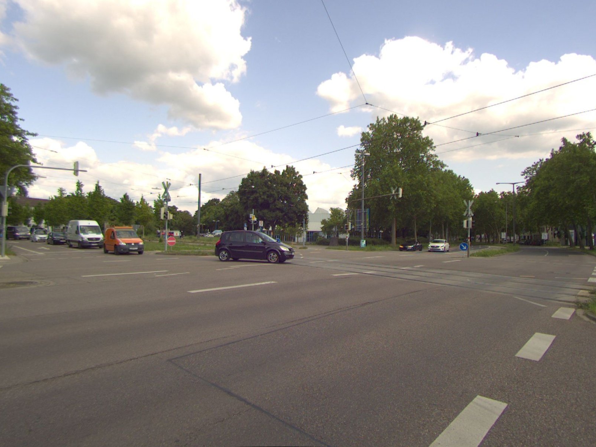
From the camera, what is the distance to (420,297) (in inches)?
331

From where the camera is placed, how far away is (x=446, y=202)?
71078 mm

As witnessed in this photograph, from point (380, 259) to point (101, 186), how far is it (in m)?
33.8

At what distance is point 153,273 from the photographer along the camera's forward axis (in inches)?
459

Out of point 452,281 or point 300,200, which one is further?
point 300,200

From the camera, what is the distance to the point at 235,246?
1880 cm

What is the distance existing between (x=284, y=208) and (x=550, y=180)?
34913 millimetres

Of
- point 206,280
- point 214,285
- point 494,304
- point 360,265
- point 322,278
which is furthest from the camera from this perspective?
point 360,265

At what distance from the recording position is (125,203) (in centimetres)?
5677

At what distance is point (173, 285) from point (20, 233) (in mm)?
56128

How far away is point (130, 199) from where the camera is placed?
57.7 m

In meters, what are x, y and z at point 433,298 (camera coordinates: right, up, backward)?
(2.98, -1.59, -8.22)

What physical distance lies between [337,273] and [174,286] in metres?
5.73

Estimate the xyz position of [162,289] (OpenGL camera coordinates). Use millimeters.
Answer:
(-3285, -1523, -8708)

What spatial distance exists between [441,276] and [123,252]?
19.3m

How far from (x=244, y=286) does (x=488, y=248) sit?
3133 cm

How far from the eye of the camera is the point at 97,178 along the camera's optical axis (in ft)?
133

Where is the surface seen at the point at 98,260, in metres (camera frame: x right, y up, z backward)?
(-9.49, -1.67, -16.98)

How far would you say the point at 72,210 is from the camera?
44821 millimetres

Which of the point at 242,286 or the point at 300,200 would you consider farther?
the point at 300,200

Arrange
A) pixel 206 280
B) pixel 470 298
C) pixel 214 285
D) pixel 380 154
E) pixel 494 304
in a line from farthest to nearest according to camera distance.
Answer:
pixel 380 154, pixel 206 280, pixel 214 285, pixel 470 298, pixel 494 304

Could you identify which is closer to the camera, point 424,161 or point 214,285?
point 214,285

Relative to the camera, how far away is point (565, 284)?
39.2 ft
